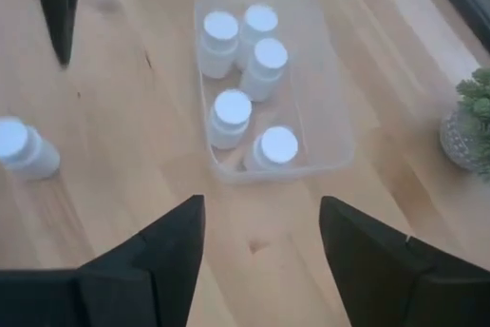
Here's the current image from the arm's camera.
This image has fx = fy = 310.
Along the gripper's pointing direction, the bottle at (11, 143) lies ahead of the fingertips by 14.4 centimeters.
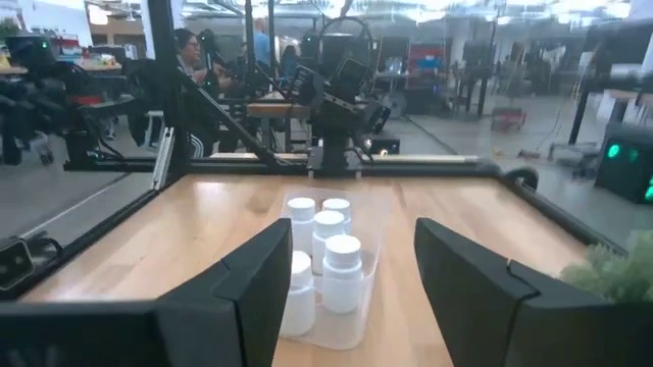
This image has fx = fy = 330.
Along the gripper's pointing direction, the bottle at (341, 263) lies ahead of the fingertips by 17.6 centimeters.
